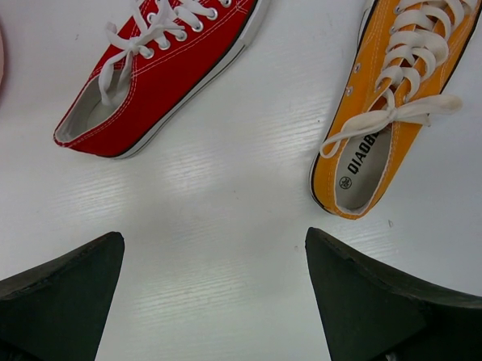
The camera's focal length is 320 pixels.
Query: How far forward until the jaws are level with the shoe near <175, 44>?
Result: 18.2 centimeters
Query: By how much, and which way, is the shoe near <175, 44> off to the side of the gripper?
Result: Left 3.4 centimeters
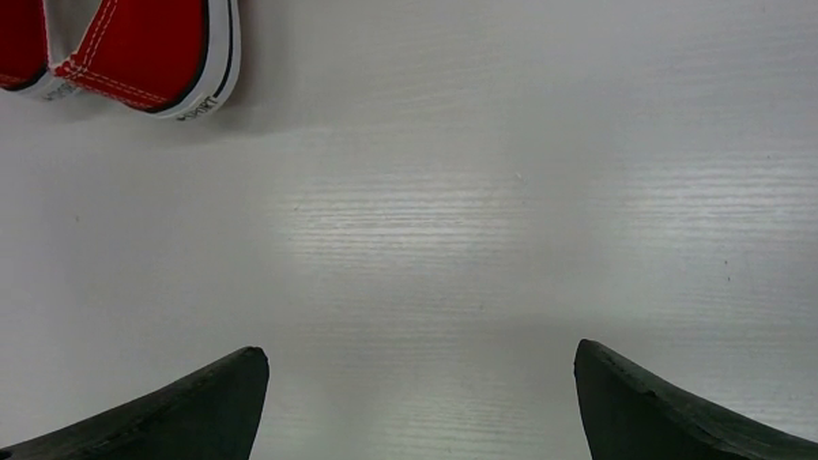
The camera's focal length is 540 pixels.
Query: How far forward until the jaws are level with the red sneaker near <143, 27>?
Result: 14.5 centimeters
Query: By how much, and which way, is the shoe near <25, 75> off to the side of the gripper?
Result: Left 20.5 centimeters
